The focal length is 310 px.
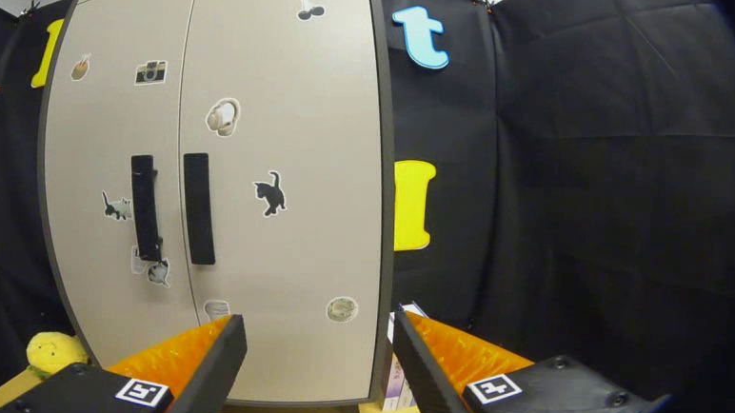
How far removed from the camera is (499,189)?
0.982m

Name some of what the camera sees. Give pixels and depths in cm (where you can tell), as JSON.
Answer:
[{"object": "small box", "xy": [398, 383], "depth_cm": 51.3}, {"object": "pale double-door shoe cabinet", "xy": [296, 230], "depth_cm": 36.1}, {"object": "yellow soft toy", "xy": [53, 353]}]

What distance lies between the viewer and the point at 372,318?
41.0 centimetres

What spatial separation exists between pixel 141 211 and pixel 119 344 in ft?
1.000

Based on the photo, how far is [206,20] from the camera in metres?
0.288

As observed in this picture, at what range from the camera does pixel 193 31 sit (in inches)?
11.31

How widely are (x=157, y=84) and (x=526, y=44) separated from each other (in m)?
1.074

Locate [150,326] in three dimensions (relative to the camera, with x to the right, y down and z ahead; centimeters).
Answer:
(-31.2, 21.8, 34.1)

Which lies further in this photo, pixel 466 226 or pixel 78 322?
pixel 466 226

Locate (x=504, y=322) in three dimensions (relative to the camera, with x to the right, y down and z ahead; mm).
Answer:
(505, 473, 953)

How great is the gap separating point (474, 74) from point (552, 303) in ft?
2.892

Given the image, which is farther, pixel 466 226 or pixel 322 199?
pixel 466 226

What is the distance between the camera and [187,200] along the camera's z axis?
30.0 cm

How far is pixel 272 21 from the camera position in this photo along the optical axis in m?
0.310

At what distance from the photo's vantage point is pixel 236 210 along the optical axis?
34.2cm

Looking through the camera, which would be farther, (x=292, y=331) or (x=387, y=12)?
(x=387, y=12)

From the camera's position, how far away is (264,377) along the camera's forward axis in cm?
39.9

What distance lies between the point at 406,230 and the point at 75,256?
812mm
